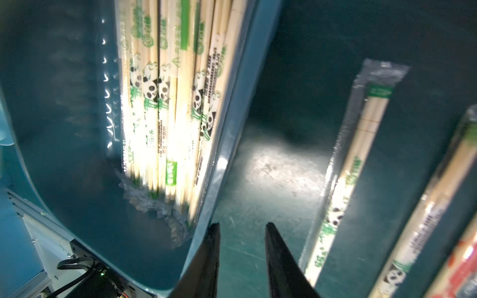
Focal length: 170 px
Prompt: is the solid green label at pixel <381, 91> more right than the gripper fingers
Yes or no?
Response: Yes.

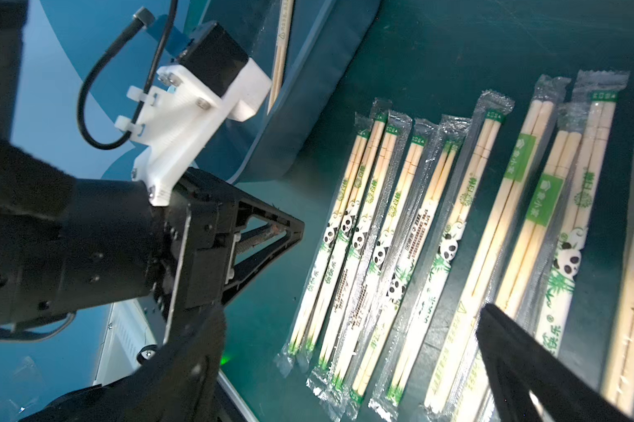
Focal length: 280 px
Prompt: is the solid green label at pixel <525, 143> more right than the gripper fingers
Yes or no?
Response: Yes.

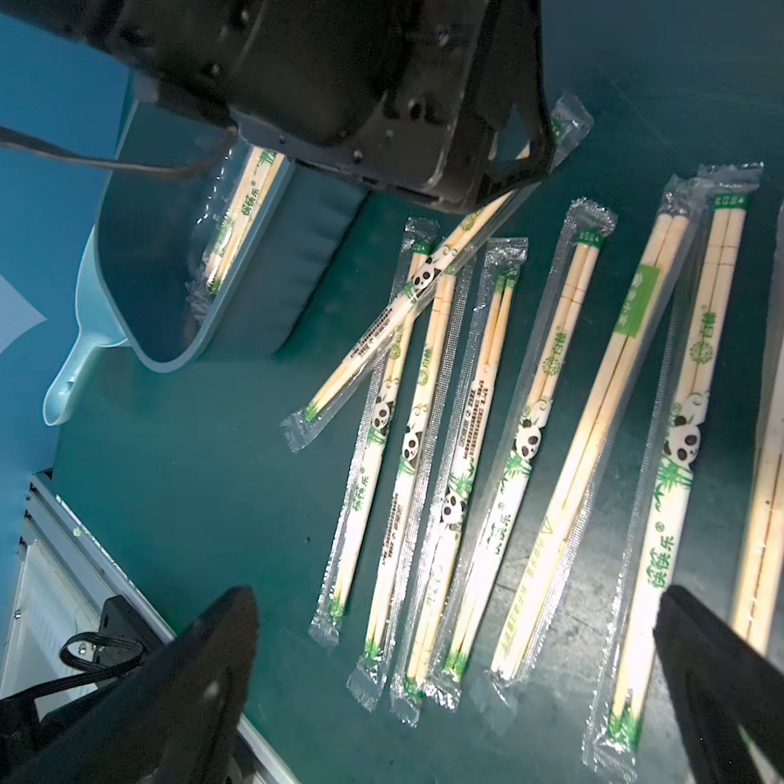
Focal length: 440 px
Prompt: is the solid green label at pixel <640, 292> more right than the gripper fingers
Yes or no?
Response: Yes.

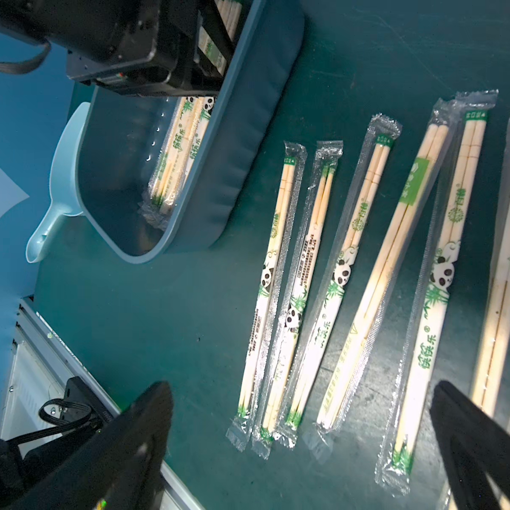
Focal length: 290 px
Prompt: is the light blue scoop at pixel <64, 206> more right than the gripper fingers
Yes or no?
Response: No.

